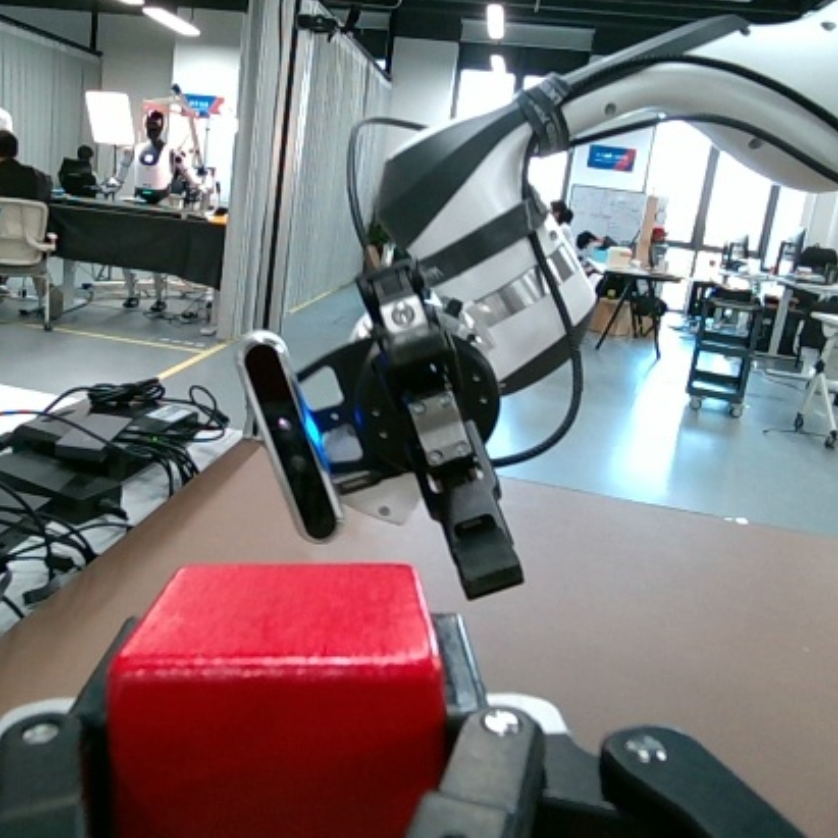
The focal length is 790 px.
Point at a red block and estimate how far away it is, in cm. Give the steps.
Pixel: (280, 696)
Endpoints: (107, 700), (443, 700)
Apparent span = 443 - 107 = 336 px
Real span ≈ 5.0 cm
Depth = focal length * real span / apparent span = 790 * 5.0 / 336 = 11.8 cm
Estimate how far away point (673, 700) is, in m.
0.793
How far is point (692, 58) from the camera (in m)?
0.428
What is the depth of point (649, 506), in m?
1.342
